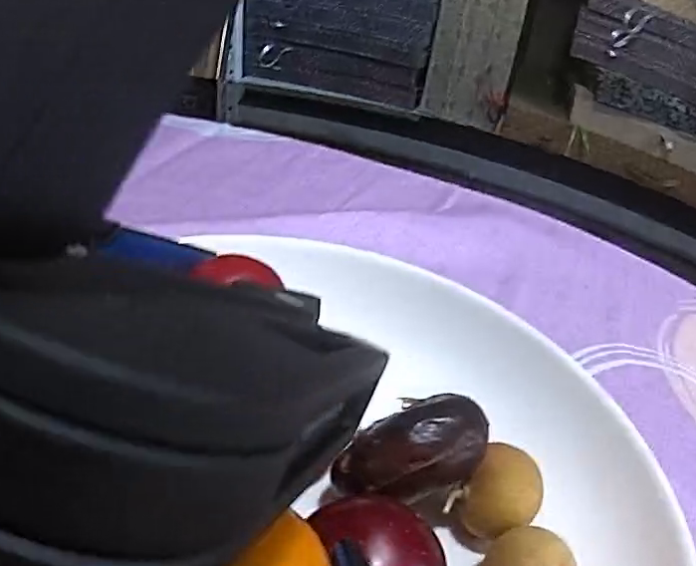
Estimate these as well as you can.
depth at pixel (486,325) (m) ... 0.216
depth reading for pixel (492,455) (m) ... 0.168
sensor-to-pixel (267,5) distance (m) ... 1.196
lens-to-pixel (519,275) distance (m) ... 0.317
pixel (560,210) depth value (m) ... 1.188
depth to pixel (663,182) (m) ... 1.082
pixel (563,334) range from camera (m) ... 0.282
